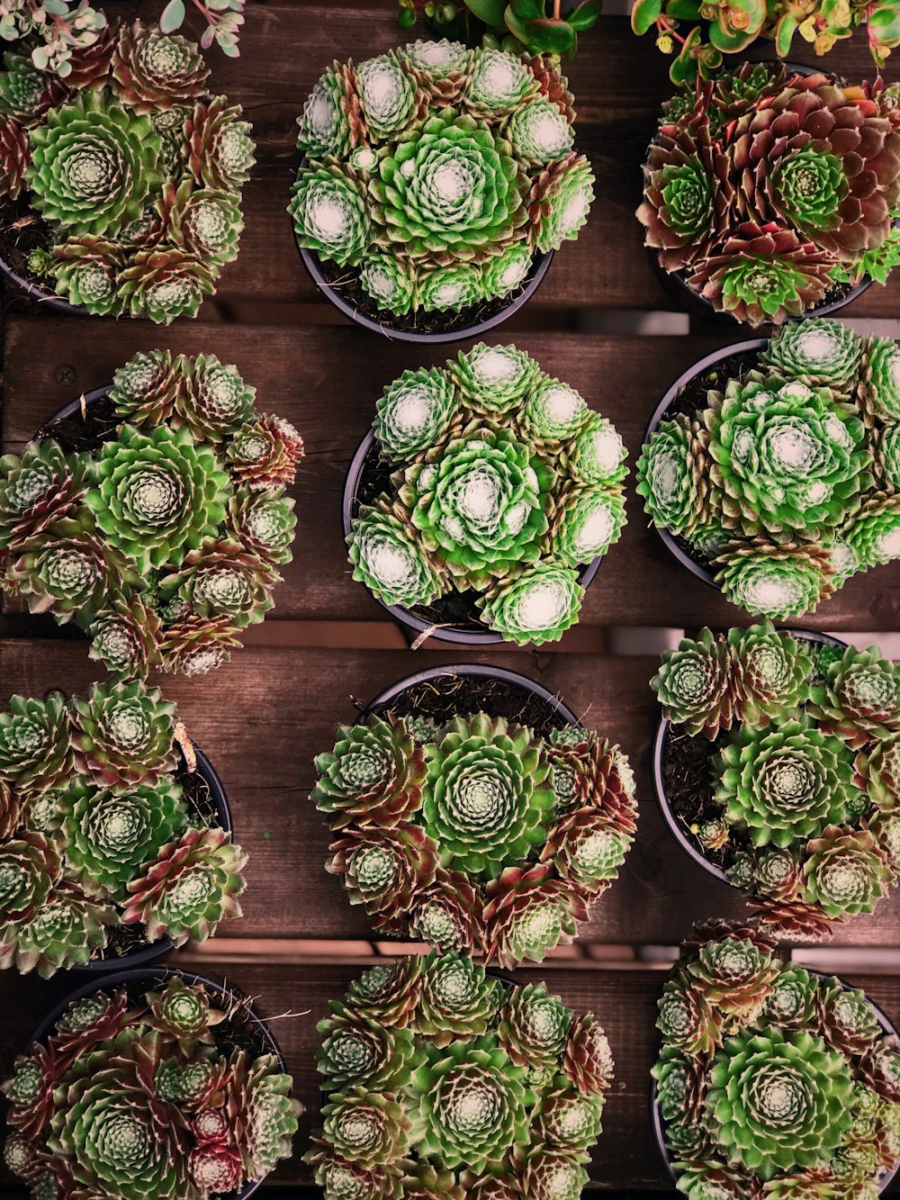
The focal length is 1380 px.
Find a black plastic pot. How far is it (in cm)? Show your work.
Position in the image: (396, 609)
Endpoints: (346, 480), (499, 641)
Span in the image = √((499 − 346)² + (641 − 480)²) = 222 px
Actual span ≈ 8.9 cm
Depth = focal length × actual span ÷ span in the image = 1380 × 8.9 ÷ 222 = 55.3 cm
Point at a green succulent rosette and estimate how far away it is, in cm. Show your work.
Position in the image: (787, 457)
Endpoints: (724, 392), (844, 518)
Span in the image = √((844 − 724)² + (518 − 392)²) = 174 px
Actual span ≈ 6.5 cm
Depth = focal length × actual span ÷ span in the image = 1380 × 6.5 ÷ 174 = 51.6 cm
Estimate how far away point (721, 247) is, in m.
0.524
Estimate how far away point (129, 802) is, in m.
0.501
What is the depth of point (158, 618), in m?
0.511
